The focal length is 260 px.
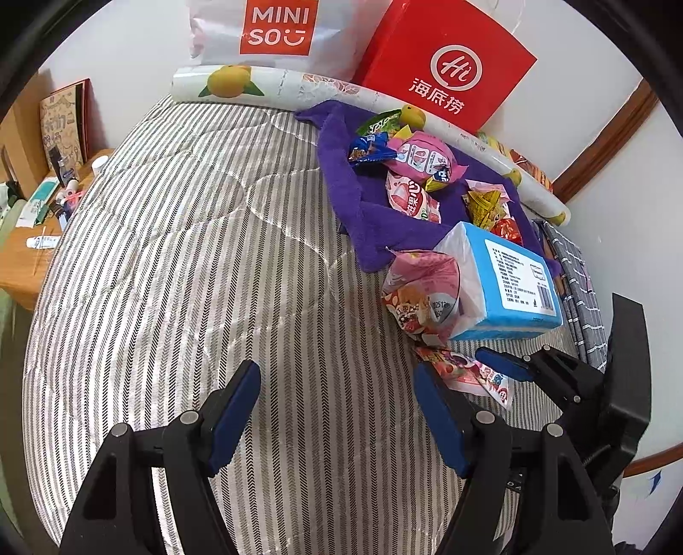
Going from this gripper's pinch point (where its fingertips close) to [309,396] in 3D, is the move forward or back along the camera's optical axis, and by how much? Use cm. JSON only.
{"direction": "forward", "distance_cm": 2.5}

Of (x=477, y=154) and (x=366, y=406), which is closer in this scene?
(x=366, y=406)

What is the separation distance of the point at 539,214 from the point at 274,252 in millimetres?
627

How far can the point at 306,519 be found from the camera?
0.390 ft

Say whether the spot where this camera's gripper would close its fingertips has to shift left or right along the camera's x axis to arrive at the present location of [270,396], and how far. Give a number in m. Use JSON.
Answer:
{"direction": "left", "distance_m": 0.040}

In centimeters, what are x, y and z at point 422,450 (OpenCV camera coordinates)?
(6.3, 11.3, 16.3)

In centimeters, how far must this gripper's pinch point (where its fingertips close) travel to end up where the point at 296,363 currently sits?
4.2

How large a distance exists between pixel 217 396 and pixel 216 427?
1.8 cm

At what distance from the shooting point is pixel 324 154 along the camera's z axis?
8.35 inches

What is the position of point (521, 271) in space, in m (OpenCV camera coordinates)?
(0.174, -0.024, 0.202)

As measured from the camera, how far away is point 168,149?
20.1 cm

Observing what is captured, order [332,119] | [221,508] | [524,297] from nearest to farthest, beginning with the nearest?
[221,508], [524,297], [332,119]

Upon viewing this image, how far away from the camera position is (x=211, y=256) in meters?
0.173

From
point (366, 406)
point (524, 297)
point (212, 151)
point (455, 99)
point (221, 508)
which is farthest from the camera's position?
point (455, 99)

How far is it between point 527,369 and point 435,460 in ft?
0.348

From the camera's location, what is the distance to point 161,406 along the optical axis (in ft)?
0.395

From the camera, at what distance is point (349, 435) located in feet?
0.500

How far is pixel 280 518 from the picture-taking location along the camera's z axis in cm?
11.4

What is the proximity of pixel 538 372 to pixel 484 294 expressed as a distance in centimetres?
8.7

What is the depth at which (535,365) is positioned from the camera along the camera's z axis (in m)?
0.169

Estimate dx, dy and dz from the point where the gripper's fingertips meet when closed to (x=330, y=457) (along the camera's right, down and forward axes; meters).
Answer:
(-0.004, 0.066, 0.012)

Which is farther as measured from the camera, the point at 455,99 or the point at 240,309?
the point at 455,99

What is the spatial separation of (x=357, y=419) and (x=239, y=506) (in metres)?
0.097

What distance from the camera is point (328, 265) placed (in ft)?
0.670

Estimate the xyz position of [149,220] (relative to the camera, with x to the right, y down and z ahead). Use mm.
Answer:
(-151, -61, 165)

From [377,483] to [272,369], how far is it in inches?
4.17
